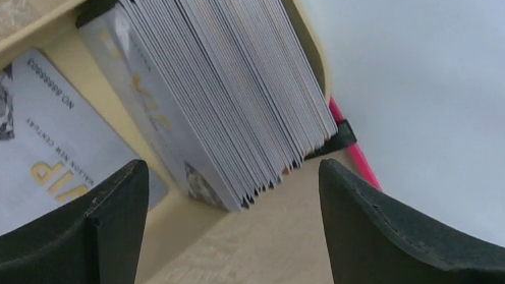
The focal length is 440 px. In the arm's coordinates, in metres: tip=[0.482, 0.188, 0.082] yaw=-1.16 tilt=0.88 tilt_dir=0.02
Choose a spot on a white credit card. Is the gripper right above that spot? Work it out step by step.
White credit card: pixel (11, 153)
Spot straight below the gripper: (221, 162)
Gap right in the image ≈ -0.070 m
Gap up in the image ≈ 0.000 m
Image right, in the arm's axes = (cos(yaw), sin(yaw)) = (cos(-1.16), sin(-1.16)) = (0.399, -0.917)
Image up, in the arm's axes = (-sin(yaw), cos(yaw)) = (0.917, 0.399)
Move = gap right × image right + gap up × image up = -0.070 × (0.399, -0.917) + 0.000 × (0.917, 0.399) = (-0.028, 0.064) m
Goal = tip + move = (0.482, 0.188) + (-0.028, 0.064) = (0.454, 0.252) m
Length of the move = √((-0.028)² + 0.064²) = 0.070 m
Lined up (within 0.02 m)? 0.070 ≥ 0.02, so no
